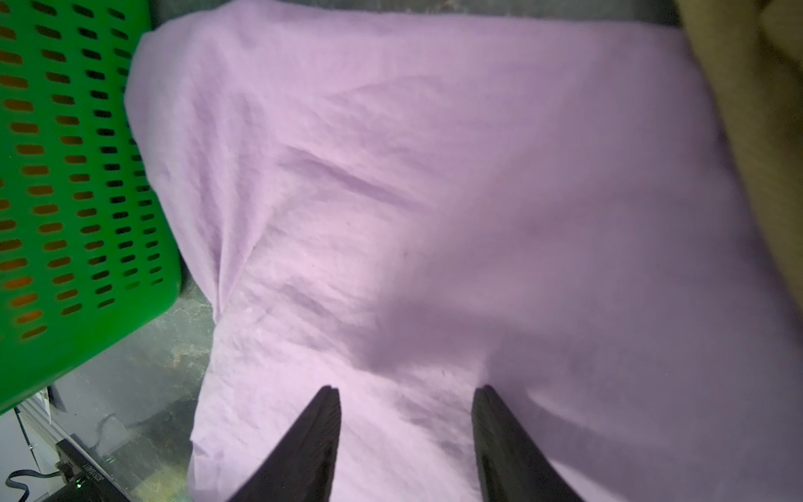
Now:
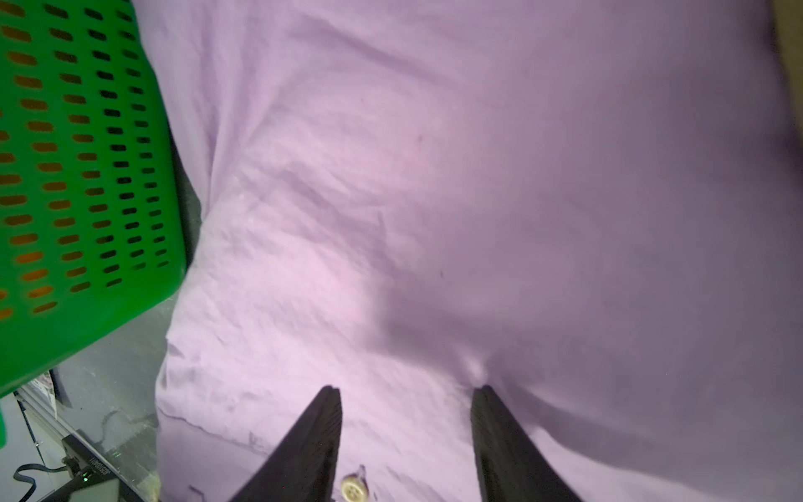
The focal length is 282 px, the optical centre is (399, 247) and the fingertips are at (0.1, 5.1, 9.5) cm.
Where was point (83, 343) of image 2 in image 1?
[79, 360]
